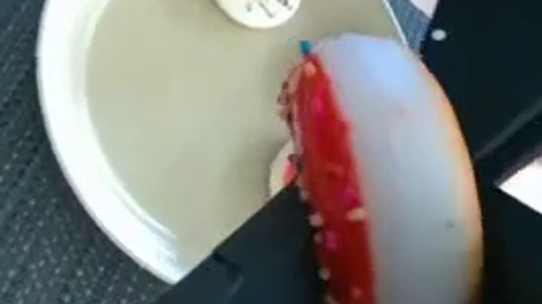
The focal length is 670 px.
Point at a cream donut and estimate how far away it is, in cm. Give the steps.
Location: (386, 175)
Edges: (308, 220), (473, 185)
Size in pixels = √((473 − 308)² + (220 − 185)²) = 169 px
Actual size ≈ 2.2 cm
Depth = focal length × actual size ÷ size in pixels = 670 × 2.2 ÷ 169 = 8.7 cm
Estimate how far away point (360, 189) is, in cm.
8.4
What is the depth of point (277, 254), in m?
0.075
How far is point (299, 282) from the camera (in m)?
0.074
